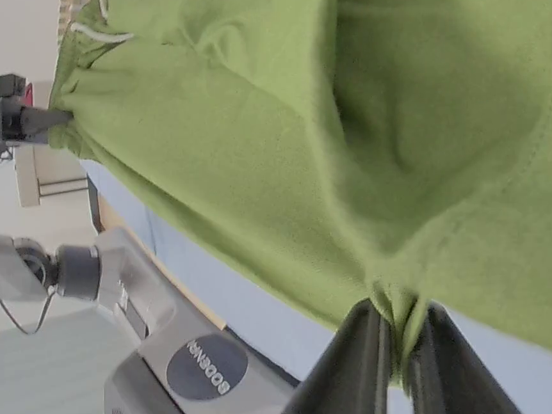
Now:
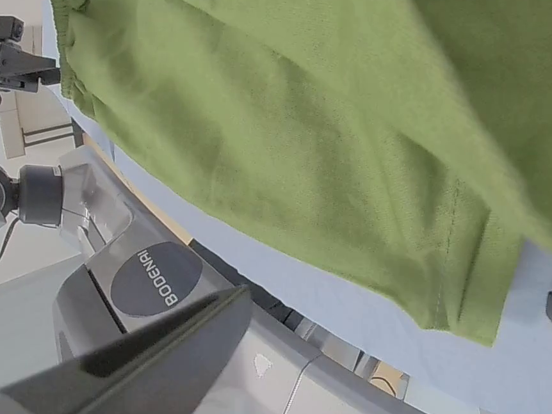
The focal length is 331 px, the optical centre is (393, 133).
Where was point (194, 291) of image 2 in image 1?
[245, 382]
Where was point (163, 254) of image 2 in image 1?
[211, 346]
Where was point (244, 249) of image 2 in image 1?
[291, 350]
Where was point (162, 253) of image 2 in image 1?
[210, 345]
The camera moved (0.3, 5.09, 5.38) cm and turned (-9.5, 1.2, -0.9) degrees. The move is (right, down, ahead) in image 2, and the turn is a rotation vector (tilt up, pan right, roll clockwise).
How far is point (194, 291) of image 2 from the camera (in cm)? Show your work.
Match in image 1: (245, 382)
Lens distortion: too large to triangulate
Depth ≈ 19.9 cm
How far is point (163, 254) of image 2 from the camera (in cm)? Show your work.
Match in image 1: (211, 346)
Lens distortion: too large to triangulate
Depth ≈ 22.2 cm
